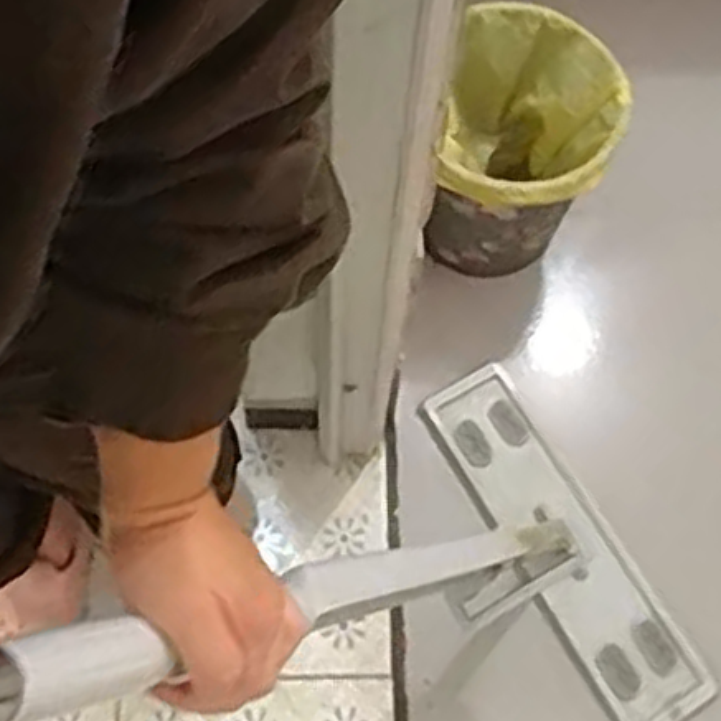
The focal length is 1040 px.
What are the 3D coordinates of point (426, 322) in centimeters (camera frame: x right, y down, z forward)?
(9.0, -5.6, 143.7)

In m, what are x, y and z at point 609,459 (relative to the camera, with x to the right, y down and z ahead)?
(0.401, 0.153, 1.715)

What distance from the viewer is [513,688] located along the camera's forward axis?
1596 mm

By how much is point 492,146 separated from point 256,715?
75.0 cm

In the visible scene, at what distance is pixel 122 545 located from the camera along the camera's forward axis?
1.433 ft

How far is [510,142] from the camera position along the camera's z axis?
1.351m

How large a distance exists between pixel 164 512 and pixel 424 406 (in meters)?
0.923

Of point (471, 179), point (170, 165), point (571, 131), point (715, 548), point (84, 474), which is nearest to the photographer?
point (170, 165)

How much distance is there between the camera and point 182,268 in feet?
1.213

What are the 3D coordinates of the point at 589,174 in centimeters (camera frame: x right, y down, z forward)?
(25.4, -20.8, 113.8)

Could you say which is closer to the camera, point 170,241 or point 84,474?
point 170,241

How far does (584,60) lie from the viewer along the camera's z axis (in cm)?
121.3

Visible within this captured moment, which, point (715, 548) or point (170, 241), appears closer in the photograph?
point (170, 241)

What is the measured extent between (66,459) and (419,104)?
1.144ft

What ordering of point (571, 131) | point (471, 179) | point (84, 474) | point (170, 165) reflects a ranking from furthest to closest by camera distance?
point (571, 131)
point (471, 179)
point (84, 474)
point (170, 165)

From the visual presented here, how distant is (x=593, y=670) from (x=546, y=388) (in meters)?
0.580

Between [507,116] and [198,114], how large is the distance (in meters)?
1.059

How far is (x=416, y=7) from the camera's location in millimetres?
520

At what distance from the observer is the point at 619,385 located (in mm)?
1711

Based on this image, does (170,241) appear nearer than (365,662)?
Yes

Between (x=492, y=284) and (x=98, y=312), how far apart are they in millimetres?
1068

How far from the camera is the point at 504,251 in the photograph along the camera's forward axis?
1.318 meters

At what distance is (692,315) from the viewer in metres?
1.638
